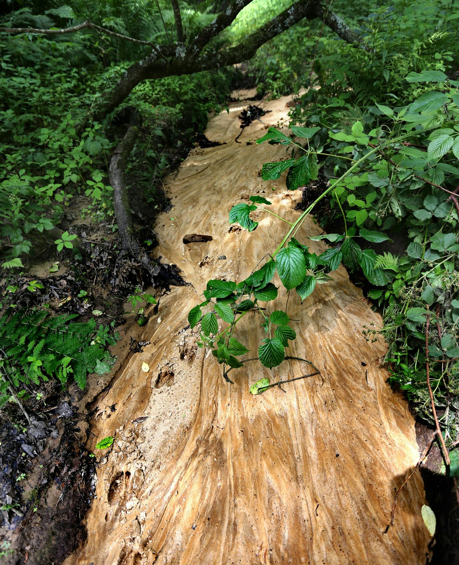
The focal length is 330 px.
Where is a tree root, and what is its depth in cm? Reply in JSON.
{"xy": [125, 212], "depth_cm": 144.3}
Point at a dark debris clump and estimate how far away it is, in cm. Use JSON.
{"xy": [250, 117], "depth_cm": 211.4}
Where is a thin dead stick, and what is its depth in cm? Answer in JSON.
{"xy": [431, 393], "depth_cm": 83.5}
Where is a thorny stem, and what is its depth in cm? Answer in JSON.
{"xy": [411, 474], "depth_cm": 80.1}
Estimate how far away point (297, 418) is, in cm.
90.0
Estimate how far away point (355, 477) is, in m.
0.814
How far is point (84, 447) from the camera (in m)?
0.946
